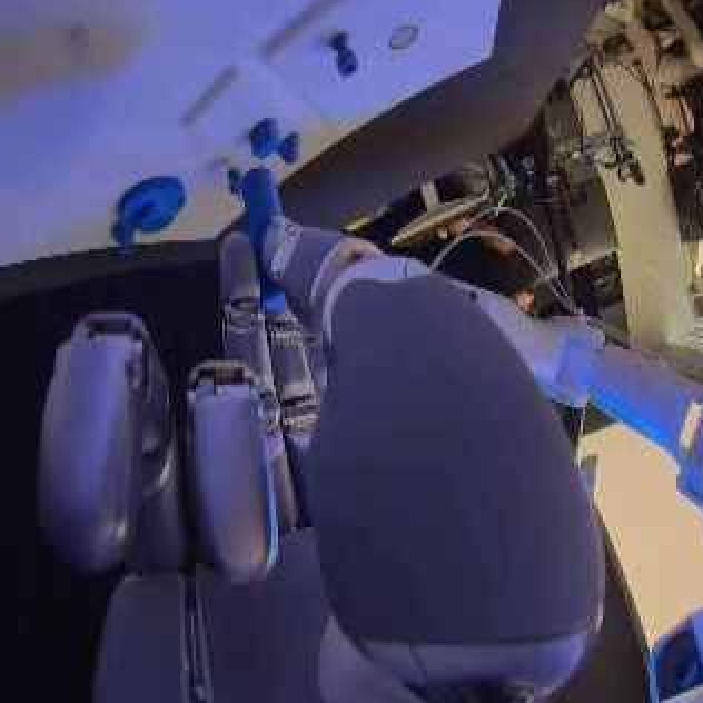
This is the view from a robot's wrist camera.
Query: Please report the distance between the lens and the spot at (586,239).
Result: It's about 43.0 inches away.
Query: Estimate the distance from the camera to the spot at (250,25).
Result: About 4.6 inches from the camera.
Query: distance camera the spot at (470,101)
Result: 12.3 inches or so.
